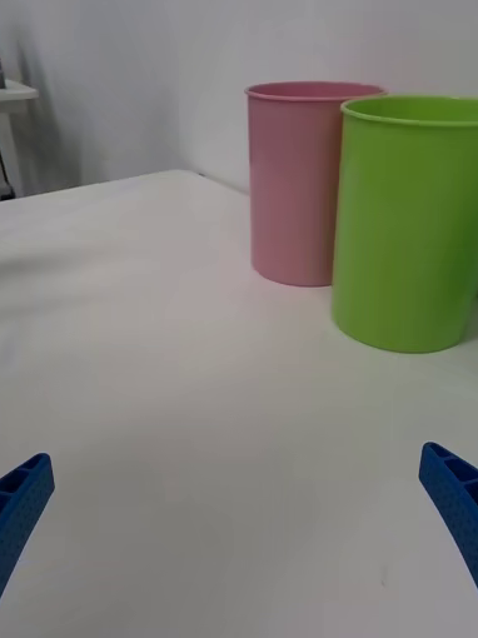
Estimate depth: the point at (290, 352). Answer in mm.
504 mm.
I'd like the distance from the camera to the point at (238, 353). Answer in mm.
504 mm.
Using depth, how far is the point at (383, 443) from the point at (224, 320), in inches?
9.2 in.
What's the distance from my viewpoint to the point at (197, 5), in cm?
88.4 cm.
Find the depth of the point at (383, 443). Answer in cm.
39.4 cm.
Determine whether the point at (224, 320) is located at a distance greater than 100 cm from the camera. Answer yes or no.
No.
